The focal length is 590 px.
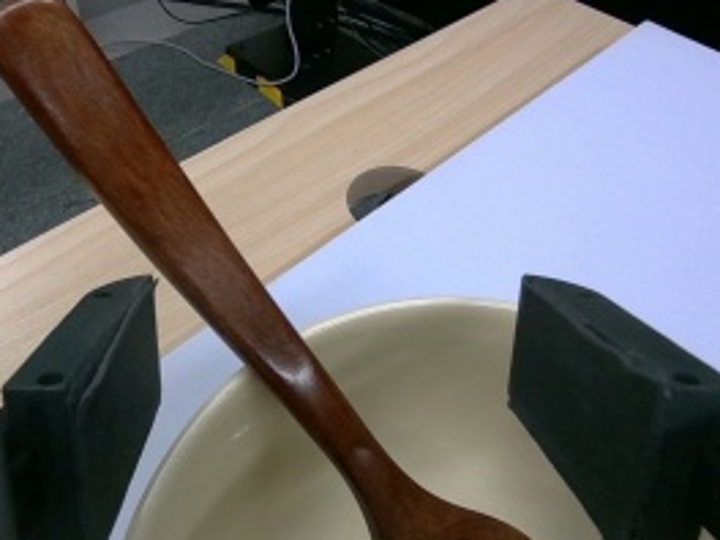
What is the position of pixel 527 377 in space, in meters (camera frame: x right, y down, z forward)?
(0.027, 0.017, 0.100)

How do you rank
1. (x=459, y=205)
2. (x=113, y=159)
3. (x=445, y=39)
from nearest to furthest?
(x=113, y=159) < (x=459, y=205) < (x=445, y=39)

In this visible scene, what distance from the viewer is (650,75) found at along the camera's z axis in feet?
1.073

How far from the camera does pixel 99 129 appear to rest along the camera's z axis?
0.094 metres

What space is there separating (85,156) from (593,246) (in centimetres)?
20.0

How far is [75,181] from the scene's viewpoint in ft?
3.657

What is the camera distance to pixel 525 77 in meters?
0.352

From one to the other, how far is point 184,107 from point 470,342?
1307 millimetres

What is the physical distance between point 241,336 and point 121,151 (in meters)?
0.038

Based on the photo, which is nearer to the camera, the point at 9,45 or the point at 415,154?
the point at 9,45

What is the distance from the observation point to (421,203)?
0.242m

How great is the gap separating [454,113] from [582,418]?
0.847 feet

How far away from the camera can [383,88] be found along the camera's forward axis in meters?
0.329

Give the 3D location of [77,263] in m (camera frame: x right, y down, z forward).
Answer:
(-0.113, -0.003, 0.224)

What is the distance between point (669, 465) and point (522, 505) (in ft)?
0.226

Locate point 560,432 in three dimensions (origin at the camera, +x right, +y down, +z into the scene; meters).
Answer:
(0.029, 0.024, 0.091)

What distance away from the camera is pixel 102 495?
0.241 ft

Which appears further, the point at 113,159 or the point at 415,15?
the point at 415,15

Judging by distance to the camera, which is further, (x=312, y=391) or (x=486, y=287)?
(x=486, y=287)

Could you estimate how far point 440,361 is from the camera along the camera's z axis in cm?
12.8

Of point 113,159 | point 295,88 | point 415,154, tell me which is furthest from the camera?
point 295,88

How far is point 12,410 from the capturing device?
2.49 inches
